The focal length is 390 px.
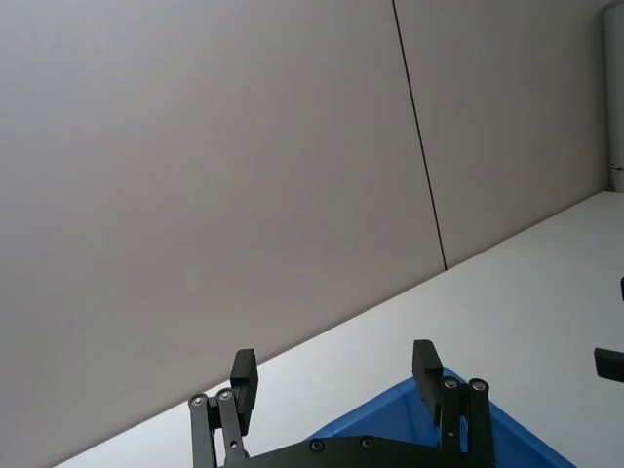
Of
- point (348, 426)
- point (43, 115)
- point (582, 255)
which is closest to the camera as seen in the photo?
point (348, 426)

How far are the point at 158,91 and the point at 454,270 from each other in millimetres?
542

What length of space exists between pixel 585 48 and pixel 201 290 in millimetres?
805

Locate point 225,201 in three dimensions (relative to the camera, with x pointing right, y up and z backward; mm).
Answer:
(-119, 37, -521)

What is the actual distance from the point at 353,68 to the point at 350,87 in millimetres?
27

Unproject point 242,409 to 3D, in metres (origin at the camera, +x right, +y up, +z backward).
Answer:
(-0.030, -0.075, -0.159)

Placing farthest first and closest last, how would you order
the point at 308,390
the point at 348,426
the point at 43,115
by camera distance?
the point at 308,390, the point at 43,115, the point at 348,426

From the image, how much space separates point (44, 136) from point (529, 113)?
753 millimetres

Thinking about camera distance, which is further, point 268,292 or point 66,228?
point 268,292

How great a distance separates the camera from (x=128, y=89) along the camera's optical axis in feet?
1.49

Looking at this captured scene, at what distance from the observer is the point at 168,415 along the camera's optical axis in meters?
0.52

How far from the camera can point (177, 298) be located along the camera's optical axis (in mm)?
519

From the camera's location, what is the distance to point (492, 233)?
718mm

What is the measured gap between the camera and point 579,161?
0.76 m

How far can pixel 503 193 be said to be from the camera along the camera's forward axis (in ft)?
2.32

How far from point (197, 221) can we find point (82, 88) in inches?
7.97

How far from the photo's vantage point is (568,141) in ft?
2.44

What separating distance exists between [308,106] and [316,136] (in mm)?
42

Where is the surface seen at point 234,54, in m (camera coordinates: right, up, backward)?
(-0.102, 0.225, -0.493)

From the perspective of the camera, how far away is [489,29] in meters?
0.63

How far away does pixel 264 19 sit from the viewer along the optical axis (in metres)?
0.50

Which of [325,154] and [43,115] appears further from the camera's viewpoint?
[325,154]

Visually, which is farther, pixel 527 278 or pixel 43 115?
pixel 527 278
